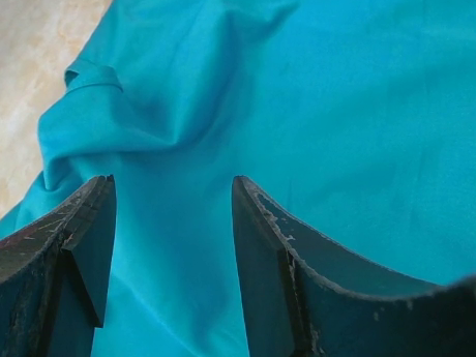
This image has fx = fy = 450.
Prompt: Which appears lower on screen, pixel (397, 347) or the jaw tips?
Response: Pixel (397, 347)

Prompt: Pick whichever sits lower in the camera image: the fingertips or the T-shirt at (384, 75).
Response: The fingertips

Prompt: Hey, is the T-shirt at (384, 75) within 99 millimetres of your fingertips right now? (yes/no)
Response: No

